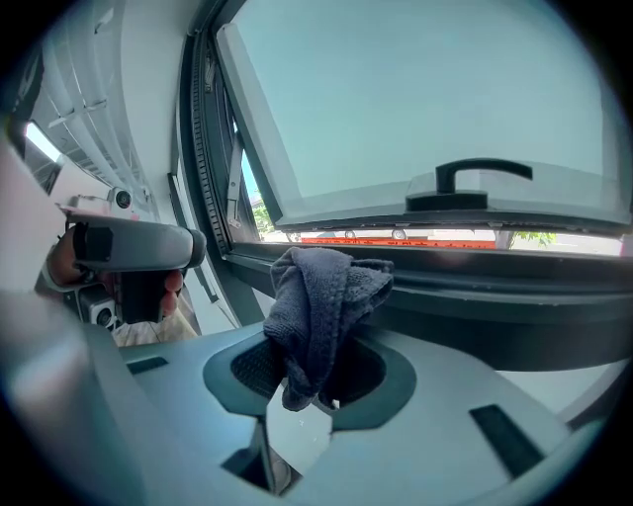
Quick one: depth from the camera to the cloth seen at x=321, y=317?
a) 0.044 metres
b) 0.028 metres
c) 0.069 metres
c) 0.069 metres
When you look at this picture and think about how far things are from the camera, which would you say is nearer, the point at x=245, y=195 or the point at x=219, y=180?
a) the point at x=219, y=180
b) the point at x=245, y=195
a) the point at x=219, y=180
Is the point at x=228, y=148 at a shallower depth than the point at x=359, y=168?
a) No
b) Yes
a) No
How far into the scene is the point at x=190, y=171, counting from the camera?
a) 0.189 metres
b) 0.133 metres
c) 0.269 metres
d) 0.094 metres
c) 0.269 metres
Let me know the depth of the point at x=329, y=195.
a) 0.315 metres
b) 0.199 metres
a) 0.315 metres
